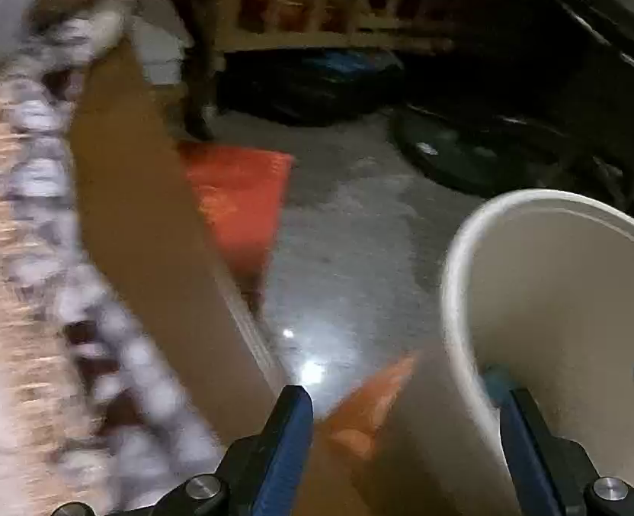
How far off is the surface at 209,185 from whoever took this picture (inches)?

29.9 in

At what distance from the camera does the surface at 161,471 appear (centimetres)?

14.3 cm

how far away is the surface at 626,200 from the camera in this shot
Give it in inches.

41.6 in

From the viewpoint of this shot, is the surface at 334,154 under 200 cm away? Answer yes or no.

yes

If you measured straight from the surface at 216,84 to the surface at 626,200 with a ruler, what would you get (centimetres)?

108.0 cm

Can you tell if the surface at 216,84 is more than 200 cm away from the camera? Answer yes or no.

no

